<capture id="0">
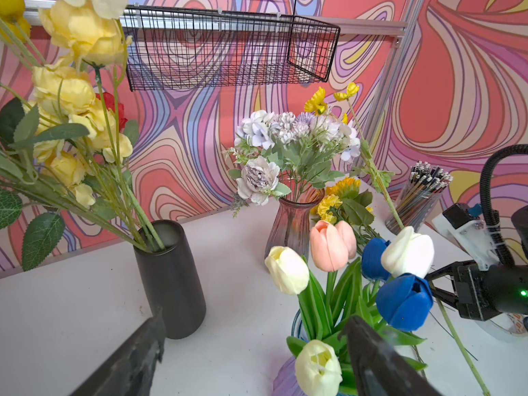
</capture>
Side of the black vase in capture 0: left.
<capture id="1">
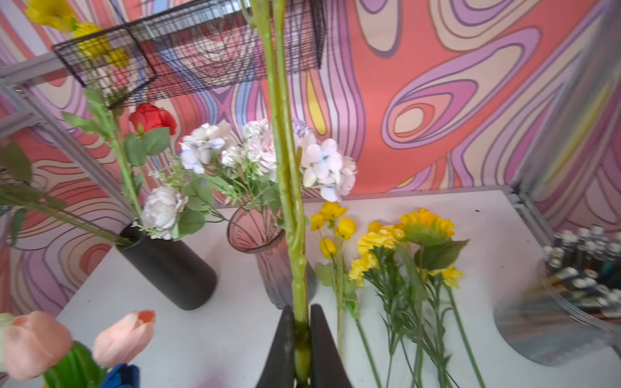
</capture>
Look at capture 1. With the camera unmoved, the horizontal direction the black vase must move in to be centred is right.
